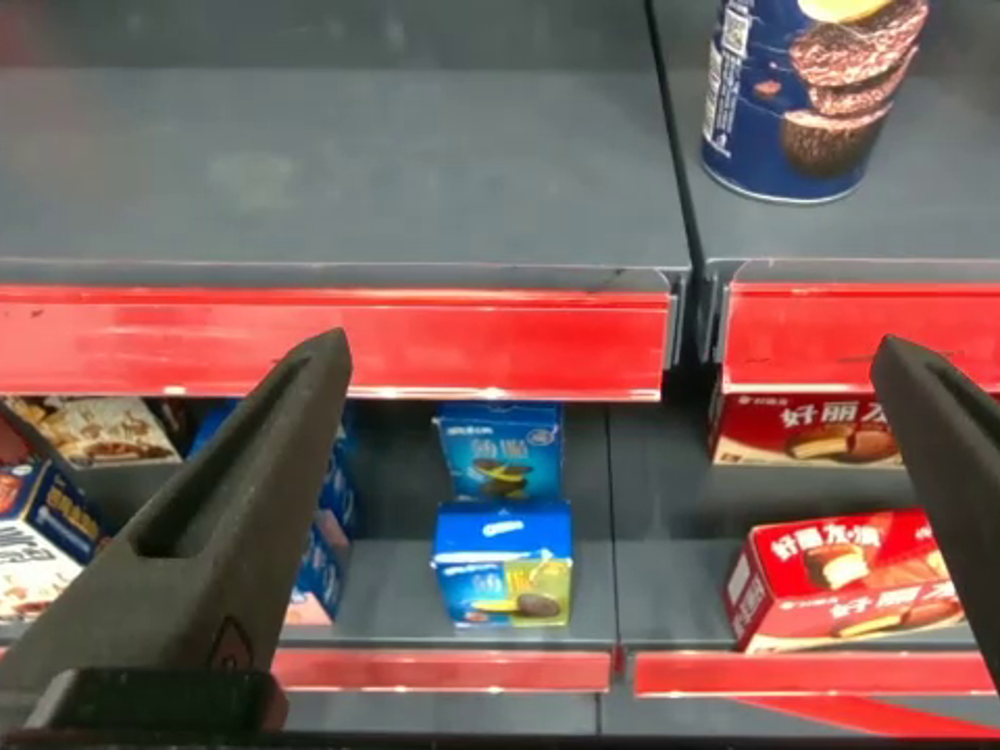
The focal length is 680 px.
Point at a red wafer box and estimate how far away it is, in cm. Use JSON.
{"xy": [842, 580], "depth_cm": 49.0}
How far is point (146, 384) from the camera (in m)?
0.260
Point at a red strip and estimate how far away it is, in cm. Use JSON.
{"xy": [859, 715], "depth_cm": 60.2}
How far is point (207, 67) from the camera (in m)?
0.333
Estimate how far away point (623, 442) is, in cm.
68.7
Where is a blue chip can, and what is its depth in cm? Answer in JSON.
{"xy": [809, 55], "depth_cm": 22.7}
